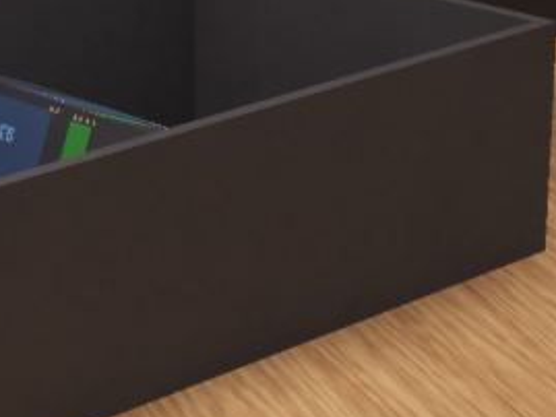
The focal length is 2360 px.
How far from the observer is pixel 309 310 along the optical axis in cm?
109.3

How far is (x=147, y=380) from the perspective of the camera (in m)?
1.028

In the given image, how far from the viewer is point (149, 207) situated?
1.003 m

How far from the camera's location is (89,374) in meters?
1.002

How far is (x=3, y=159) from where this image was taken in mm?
1143

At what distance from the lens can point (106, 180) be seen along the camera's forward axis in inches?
38.62

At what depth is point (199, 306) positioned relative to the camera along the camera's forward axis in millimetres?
1040
